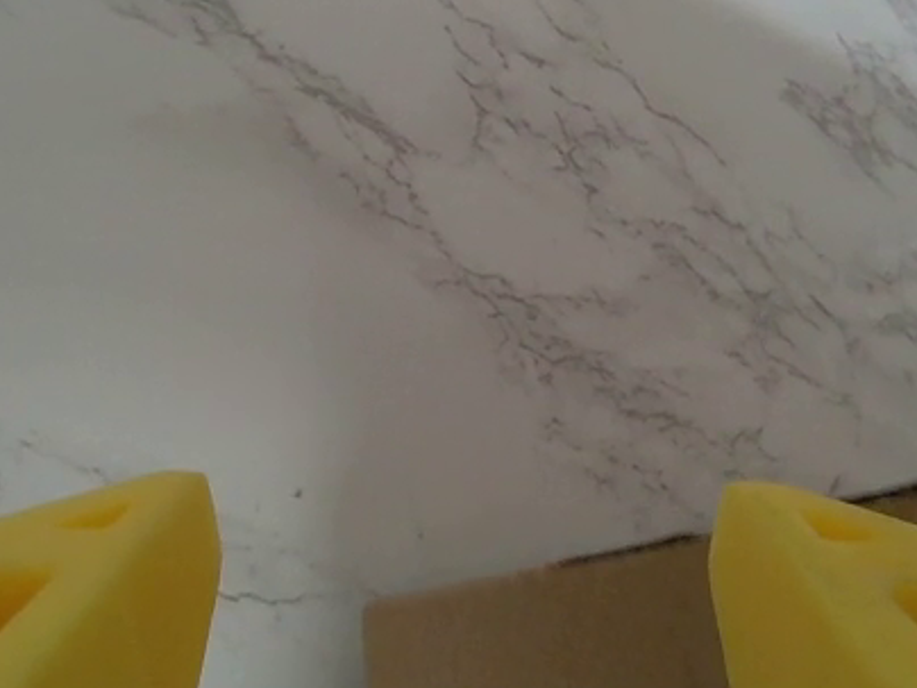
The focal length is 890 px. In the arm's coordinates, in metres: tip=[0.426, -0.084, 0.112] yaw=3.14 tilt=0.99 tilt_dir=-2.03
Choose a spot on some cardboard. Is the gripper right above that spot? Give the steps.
Cardboard: at (570, 675)
Spot straight below the gripper: (184, 531)
Gap right in the picture: about 0.043 m
Gap up in the picture: about -0.021 m
Picture right, in the arm's axes = (cos(yaw), sin(yaw)) = (cos(3.14), sin(3.14)) = (-1.000, 0.002)
Picture up, in the arm's axes = (-sin(yaw), cos(yaw)) = (-0.002, -1.000)
Move = gap right * picture right + gap up * picture up = 0.043 * (-1.000, 0.002) + (-0.021) * (-0.002, -1.000) = (-0.043, 0.021) m
New position = tip + move = (0.426, -0.084) + (-0.043, 0.021) = (0.383, -0.063) m
Distance to move = sqrt((-0.043)^2 + 0.021^2) = 0.048 m
Lined up (within 0.02 m)? 0.048 >= 0.02, so no
